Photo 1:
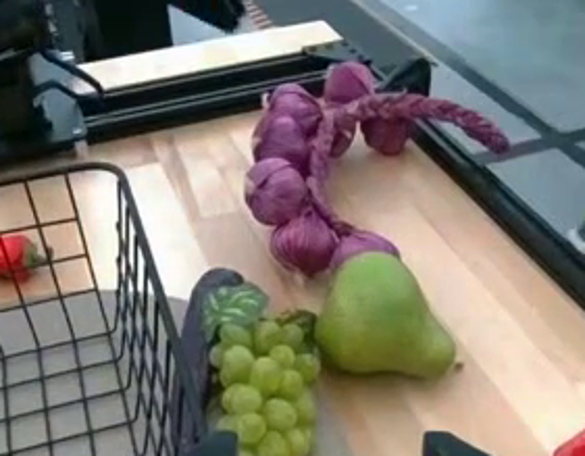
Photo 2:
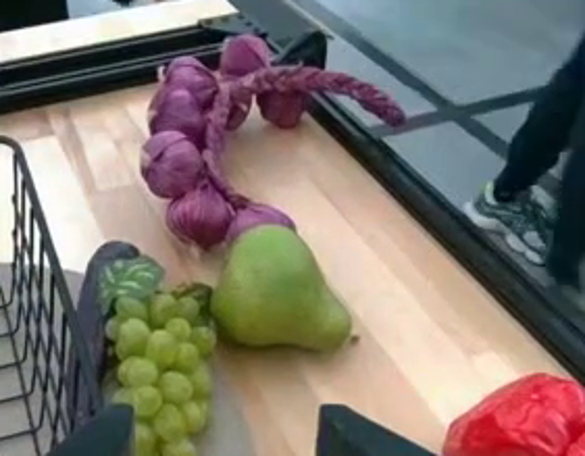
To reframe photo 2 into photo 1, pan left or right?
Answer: Left
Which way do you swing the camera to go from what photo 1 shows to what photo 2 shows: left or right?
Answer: Right
